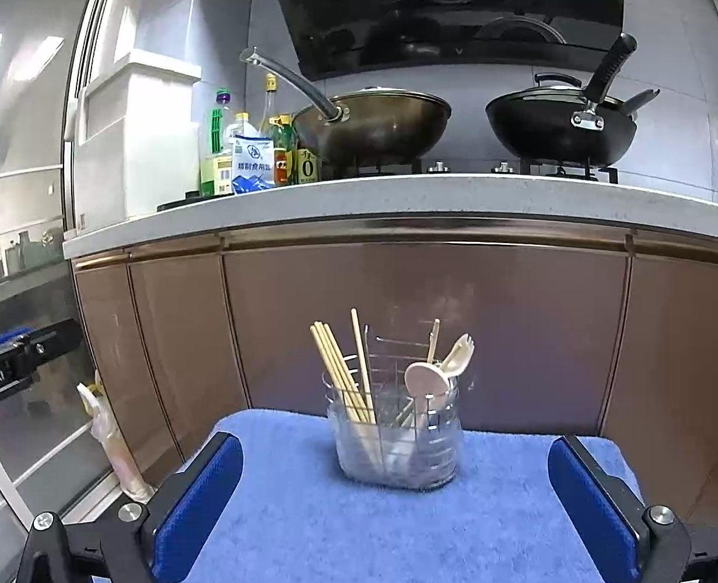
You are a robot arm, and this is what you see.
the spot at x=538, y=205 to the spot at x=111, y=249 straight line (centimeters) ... 74.9
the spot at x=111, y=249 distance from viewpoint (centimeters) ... 60.6
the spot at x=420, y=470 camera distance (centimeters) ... 35.0
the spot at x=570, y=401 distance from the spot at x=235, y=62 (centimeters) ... 126.3
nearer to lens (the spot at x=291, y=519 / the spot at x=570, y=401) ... spot at x=291, y=519
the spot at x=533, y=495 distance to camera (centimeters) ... 31.6
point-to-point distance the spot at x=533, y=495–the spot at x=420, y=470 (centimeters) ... 13.5
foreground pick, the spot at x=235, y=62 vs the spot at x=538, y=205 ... spot at x=538, y=205
